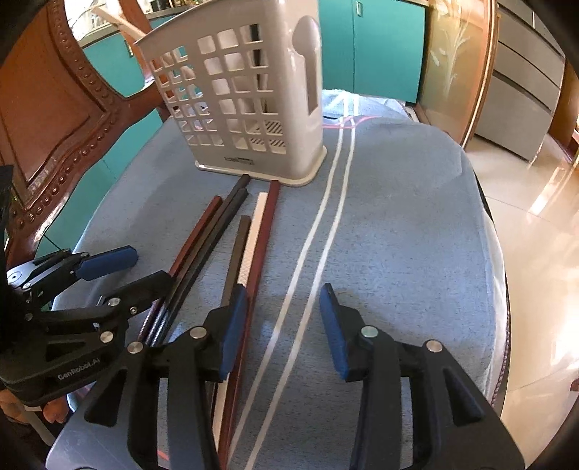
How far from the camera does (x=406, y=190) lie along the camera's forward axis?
0.498 ft

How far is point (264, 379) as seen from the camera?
10.2 cm

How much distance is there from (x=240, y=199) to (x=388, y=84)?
1452mm

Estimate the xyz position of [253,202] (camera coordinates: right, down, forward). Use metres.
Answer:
(-0.027, -0.027, 0.178)

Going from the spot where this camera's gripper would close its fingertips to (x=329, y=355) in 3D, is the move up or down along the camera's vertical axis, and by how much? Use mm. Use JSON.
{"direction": "down", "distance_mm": 28}

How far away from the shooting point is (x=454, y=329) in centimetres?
9.5

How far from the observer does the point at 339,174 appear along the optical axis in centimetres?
18.0

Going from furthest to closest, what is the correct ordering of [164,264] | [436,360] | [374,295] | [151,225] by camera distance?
1. [151,225]
2. [164,264]
3. [374,295]
4. [436,360]

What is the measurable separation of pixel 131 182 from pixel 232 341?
0.215 m

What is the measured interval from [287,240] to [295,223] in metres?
0.015

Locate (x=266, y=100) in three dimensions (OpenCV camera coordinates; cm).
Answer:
(-1.3, -9.0, 12.9)

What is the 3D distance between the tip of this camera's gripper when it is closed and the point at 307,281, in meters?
0.015

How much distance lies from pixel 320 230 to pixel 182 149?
199mm

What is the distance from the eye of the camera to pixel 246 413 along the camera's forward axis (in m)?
0.090

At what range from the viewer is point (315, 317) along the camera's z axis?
0.393ft

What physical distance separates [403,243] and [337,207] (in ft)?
0.182

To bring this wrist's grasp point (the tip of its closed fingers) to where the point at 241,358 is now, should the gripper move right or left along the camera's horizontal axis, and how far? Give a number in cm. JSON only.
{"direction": "left", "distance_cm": 2.6}

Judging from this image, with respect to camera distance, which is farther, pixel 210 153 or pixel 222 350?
pixel 210 153

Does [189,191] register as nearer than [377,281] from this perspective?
No

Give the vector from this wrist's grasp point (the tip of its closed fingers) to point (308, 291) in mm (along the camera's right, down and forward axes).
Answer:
(12, -3, 0)

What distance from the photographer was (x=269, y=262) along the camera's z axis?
5.67 inches

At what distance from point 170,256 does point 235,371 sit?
0.330 ft

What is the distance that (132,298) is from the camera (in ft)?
0.337

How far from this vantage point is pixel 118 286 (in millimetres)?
146

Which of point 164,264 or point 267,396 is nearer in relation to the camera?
point 267,396

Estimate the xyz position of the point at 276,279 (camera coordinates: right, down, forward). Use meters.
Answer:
(-0.006, 0.027, 0.137)

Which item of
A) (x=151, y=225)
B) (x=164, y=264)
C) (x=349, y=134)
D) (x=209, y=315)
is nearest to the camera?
(x=209, y=315)
